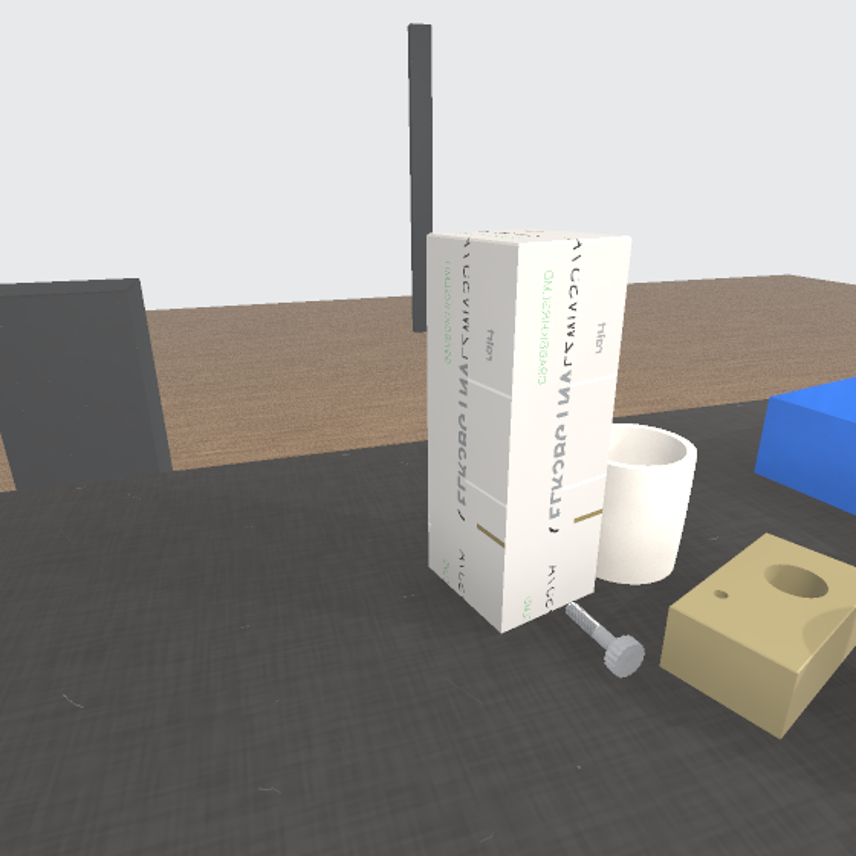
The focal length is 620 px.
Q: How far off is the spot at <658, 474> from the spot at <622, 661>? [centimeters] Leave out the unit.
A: 7.7
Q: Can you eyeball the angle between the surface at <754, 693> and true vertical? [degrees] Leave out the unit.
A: 0
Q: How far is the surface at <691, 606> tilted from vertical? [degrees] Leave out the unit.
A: 89
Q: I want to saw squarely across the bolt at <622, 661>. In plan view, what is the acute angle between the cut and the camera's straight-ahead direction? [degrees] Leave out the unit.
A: 64
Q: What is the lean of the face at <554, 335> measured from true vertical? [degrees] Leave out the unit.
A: 0
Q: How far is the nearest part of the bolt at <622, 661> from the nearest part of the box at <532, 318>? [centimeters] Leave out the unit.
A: 0.8
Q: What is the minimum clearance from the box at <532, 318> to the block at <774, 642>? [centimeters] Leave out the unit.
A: 4.3
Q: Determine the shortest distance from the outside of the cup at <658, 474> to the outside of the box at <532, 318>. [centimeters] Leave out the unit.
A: 0.7
